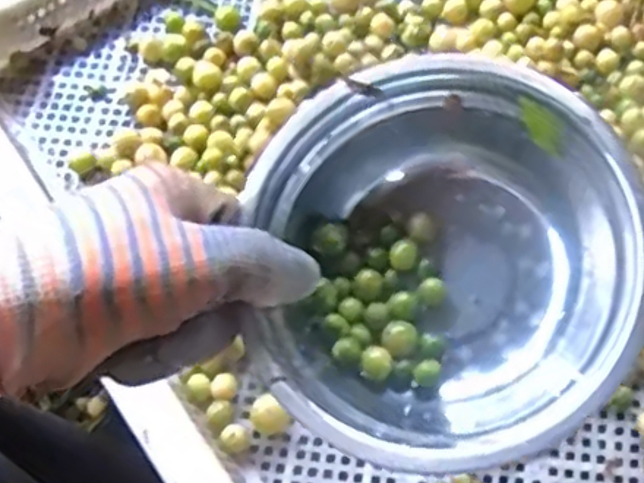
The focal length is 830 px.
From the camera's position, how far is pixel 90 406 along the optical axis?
1.939 feet

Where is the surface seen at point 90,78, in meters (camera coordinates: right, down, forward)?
(-0.148, -0.105, 0.564)

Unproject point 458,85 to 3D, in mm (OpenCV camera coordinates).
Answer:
(53, -60, 318)

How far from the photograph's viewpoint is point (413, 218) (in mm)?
340

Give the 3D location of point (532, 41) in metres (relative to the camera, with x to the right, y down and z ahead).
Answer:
(0.131, -0.125, 0.513)

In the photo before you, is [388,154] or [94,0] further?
[94,0]

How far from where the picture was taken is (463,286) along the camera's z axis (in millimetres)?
336

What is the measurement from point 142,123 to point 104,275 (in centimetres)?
28.7

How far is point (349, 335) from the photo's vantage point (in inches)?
12.86

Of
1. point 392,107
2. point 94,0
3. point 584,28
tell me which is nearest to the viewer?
point 392,107

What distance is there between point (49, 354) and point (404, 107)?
15.4 centimetres

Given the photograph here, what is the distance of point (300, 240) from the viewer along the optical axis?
33.8 cm

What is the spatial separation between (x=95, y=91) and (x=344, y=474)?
29.6 centimetres

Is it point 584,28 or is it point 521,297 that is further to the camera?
point 584,28

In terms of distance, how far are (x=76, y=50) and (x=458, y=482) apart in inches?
14.55

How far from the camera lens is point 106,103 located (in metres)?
0.553

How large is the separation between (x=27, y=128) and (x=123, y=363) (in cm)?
30.6

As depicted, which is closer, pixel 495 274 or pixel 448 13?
pixel 495 274

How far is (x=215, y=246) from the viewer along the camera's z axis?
27.7 cm

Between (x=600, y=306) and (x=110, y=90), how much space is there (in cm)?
37.6

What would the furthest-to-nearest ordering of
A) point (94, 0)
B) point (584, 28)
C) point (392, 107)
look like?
point (94, 0) > point (584, 28) > point (392, 107)

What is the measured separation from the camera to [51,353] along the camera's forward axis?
26.4 centimetres

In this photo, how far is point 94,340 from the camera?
265 mm
